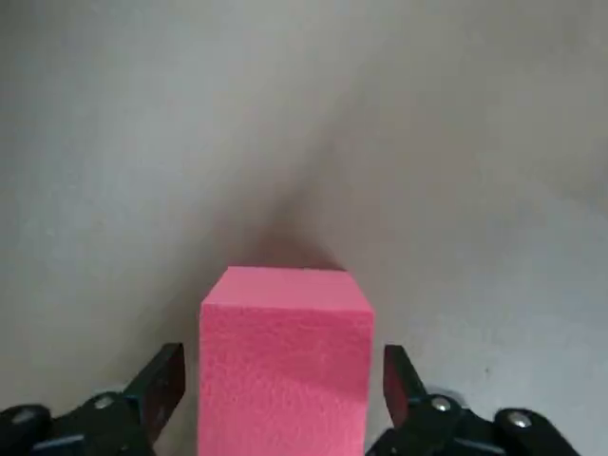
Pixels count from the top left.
Let me know the depth of pixel 293,178. I need it in millimeters. Use a full sentence. Along the camera's viewing axis, pixel 293,178 is 175mm out.
Looking at this photo, is pixel 470,271 or the grainy red foam block at 286,361 farther from where the picture was taken? Use a full sentence. Between pixel 470,271 and the grainy red foam block at 286,361, the one lying at greater depth is pixel 470,271.
How distant is pixel 293,178 from the grainy red foam block at 286,361, in millimeters? Use a full sentence. The grainy red foam block at 286,361 and pixel 293,178 are 89mm apart.
Say the depth of pixel 59,188. I need it in millimeters. Use a full sentence. The scene depth at pixel 59,188 is 170mm.
Distance of pixel 570,294 from camera < 400mm? True or false? true
Tell me how far into the scene pixel 587,100 sits, measured from the camera. I need it in millimeters. Use a full sentence. From the lens, pixel 587,100 is about 176mm away.
Distance from pixel 470,271 to pixel 322,123, in millimeters? Use a full sentence. Taking depth into account, pixel 322,123 and pixel 470,271 are 103mm apart.
